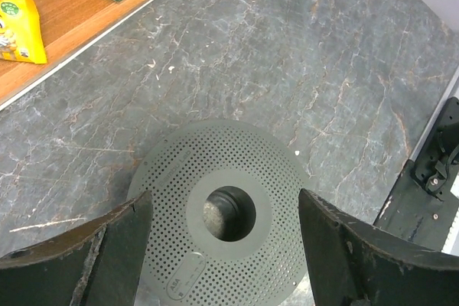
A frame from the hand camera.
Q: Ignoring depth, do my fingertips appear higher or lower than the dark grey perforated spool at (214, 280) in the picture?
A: higher
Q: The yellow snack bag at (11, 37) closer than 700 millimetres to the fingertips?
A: yes
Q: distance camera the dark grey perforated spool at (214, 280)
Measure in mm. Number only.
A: 277
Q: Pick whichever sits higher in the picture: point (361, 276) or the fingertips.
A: the fingertips
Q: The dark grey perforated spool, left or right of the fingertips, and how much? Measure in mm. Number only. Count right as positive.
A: -11
